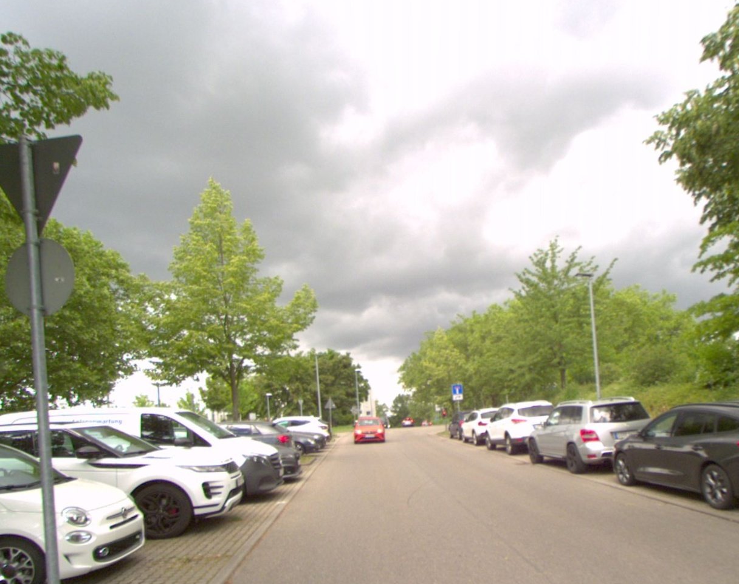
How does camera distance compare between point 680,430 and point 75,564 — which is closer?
point 75,564

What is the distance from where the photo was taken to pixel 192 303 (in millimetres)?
19027

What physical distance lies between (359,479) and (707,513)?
29.1 ft

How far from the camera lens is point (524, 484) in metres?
11.3

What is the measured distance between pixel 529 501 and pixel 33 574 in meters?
7.55

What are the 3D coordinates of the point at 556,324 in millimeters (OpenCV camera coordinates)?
(9299, 1537, 26713)

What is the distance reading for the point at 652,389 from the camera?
18793 millimetres

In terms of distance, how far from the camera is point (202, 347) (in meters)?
17.0

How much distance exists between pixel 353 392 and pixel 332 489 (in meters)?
65.9

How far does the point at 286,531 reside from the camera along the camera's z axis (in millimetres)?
8003

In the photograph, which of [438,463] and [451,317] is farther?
[451,317]

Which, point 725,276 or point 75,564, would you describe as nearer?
point 75,564

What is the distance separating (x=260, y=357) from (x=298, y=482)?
6.06m

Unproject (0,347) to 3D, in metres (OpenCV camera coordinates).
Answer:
(-15.29, 2.61, 25.52)

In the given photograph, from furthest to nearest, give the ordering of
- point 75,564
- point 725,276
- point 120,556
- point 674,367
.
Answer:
1. point 674,367
2. point 725,276
3. point 120,556
4. point 75,564

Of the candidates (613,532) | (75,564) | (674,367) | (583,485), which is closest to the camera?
(75,564)

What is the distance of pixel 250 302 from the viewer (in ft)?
62.8

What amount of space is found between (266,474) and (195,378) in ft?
27.1

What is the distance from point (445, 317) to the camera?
74263 millimetres

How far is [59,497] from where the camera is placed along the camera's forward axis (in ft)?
19.4

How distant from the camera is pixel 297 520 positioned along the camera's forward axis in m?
8.77

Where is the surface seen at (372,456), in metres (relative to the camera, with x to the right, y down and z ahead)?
(0.16, 6.37, 21.07)

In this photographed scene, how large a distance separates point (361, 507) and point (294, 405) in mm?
59970
